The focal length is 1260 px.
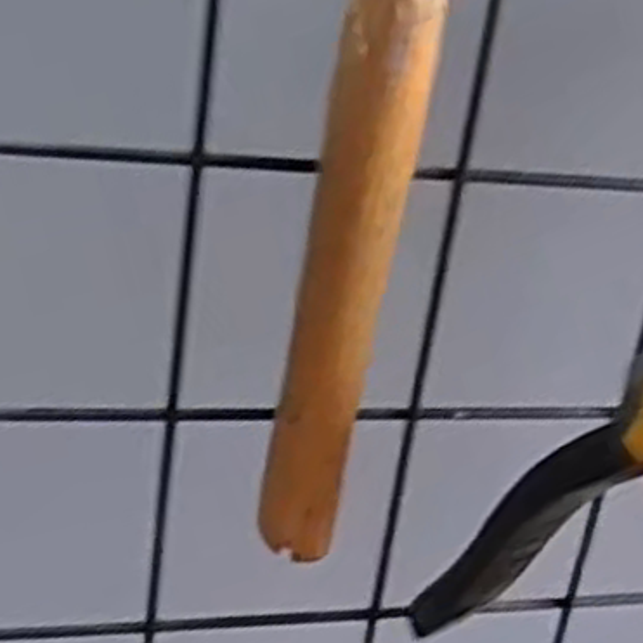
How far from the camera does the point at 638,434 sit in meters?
0.298

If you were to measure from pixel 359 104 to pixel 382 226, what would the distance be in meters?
0.028

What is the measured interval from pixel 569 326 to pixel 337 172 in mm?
131

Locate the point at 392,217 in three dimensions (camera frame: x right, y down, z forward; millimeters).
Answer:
(17, -24, 295)

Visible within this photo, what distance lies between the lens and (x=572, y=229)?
393 millimetres

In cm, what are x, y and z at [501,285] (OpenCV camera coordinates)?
(5.7, -1.2, 39.9)

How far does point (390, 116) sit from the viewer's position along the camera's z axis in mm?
285

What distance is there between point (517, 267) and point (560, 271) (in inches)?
0.54

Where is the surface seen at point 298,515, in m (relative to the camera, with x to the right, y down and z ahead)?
(-0.006, 0.050, 0.325)

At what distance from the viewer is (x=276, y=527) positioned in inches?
13.15

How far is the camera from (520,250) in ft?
1.302

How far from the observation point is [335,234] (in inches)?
11.89

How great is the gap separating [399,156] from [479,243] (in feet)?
0.377

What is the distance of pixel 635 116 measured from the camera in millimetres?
415

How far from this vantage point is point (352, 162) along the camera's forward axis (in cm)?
29.3

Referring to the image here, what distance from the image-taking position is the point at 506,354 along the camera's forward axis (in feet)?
1.316
